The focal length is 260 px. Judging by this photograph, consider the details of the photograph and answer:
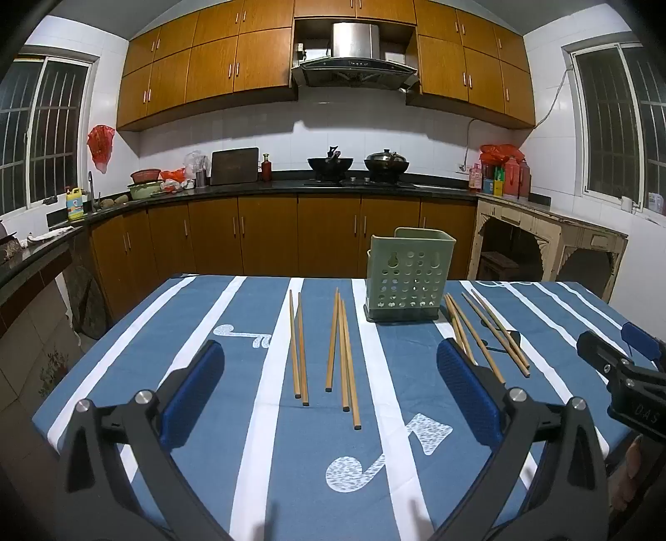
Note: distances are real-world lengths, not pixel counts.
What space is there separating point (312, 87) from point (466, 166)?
1.466 metres

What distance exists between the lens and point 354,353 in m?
0.335

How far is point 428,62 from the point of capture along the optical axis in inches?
50.09

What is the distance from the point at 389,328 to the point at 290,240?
4.148 ft

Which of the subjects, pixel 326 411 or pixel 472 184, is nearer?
pixel 326 411

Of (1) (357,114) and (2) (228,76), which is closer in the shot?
(2) (228,76)

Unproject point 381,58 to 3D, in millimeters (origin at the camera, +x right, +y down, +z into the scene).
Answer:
(416, -1786, 1554)

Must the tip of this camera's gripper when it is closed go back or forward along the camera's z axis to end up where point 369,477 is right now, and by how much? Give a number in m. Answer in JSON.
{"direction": "forward", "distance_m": 0.037}

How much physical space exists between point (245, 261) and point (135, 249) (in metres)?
0.824

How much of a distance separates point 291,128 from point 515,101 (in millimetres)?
1900

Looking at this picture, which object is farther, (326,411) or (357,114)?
(357,114)

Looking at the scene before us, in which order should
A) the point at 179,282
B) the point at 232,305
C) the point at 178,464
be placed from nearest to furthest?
1. the point at 178,464
2. the point at 232,305
3. the point at 179,282

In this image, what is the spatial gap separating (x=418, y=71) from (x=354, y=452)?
204.2 centimetres

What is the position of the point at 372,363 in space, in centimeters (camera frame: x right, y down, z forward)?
(5.3, 12.0, 31.8)

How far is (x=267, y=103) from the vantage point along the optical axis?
1.716 meters

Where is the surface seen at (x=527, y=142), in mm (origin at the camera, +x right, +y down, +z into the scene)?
(1730, -1145, 1545)

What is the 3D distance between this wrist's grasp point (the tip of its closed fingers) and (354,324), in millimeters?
280

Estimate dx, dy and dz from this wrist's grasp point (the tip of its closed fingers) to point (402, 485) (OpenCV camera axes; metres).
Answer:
(0.061, 0.151, 0.026)

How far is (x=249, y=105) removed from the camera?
5.585 ft

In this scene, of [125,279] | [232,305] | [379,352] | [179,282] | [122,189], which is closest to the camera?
[379,352]

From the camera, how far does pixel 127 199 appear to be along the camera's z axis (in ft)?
5.507

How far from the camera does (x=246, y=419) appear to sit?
0.223 meters

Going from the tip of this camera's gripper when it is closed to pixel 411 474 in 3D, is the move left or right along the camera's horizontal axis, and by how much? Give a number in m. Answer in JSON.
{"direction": "right", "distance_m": 0.071}

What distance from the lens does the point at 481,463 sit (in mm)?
161

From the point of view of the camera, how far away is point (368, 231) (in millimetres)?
1554

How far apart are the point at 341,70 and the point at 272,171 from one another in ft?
3.190

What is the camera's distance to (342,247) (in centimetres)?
159.6
